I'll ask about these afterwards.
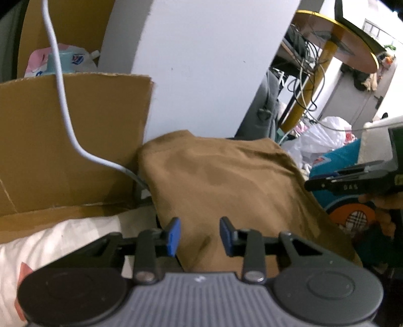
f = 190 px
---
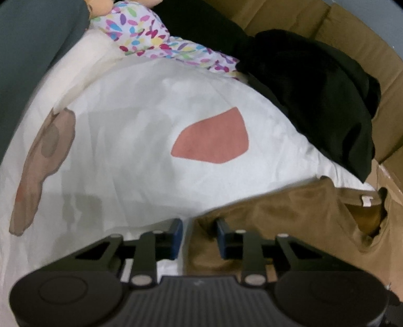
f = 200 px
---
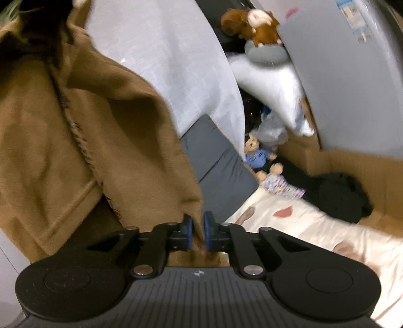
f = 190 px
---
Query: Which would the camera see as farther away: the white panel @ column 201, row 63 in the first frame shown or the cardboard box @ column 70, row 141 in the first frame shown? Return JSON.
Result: {"result": "white panel"}
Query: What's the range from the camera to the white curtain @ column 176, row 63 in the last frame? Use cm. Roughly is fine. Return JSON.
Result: {"result_cm": 79}
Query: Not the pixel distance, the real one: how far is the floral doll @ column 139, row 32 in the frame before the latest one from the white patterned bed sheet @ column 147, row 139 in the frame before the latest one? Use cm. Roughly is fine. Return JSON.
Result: {"result_cm": 20}
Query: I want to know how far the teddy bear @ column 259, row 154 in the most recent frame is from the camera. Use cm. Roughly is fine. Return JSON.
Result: {"result_cm": 96}
